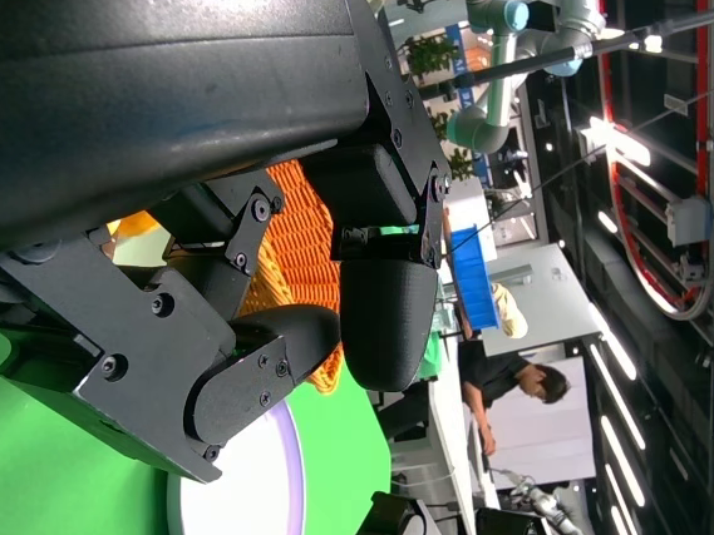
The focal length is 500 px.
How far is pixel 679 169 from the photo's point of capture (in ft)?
14.90

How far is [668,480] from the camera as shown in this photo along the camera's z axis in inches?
203.71

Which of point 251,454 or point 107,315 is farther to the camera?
point 251,454

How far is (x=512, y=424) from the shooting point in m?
4.47

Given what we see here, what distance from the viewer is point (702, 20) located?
82.9cm

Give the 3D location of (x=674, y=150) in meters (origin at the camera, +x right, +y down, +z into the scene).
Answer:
(3.014, -1.109, 4.491)

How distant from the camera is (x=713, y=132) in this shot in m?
3.70

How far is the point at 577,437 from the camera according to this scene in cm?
449.5

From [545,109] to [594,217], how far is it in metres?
1.46

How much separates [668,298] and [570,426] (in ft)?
6.04

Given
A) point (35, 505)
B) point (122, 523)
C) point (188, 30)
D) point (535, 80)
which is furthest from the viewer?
point (535, 80)

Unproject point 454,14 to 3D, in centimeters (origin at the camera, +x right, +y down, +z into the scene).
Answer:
(27.9, -72.4, 137.9)

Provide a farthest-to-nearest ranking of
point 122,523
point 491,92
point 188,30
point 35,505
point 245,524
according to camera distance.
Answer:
point 491,92 → point 245,524 → point 122,523 → point 35,505 → point 188,30

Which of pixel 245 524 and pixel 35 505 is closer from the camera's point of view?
pixel 35 505

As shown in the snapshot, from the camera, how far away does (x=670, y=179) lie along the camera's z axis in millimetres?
4687

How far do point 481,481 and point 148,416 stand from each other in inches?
118.73

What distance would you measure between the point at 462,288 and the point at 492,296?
8.3cm

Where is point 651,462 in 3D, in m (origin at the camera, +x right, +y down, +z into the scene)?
(3.220, 2.141, 5.214)

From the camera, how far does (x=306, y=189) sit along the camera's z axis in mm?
548

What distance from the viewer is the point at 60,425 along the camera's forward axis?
27.8cm

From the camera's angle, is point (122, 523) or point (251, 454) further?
point (251, 454)

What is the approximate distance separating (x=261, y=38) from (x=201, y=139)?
19 millimetres

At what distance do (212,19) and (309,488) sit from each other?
0.58 meters
